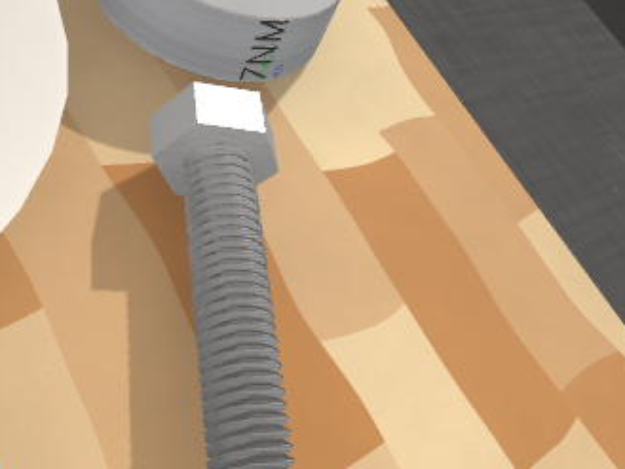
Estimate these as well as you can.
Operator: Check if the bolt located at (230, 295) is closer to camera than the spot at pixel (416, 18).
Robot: yes
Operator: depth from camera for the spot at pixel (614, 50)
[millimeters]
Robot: 339 mm
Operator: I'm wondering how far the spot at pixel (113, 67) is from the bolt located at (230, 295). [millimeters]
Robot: 97 mm
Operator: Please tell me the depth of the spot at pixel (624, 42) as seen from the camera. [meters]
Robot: 2.437 m
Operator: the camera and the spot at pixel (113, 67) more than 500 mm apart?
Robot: no
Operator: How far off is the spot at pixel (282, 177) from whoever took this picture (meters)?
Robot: 0.206 m
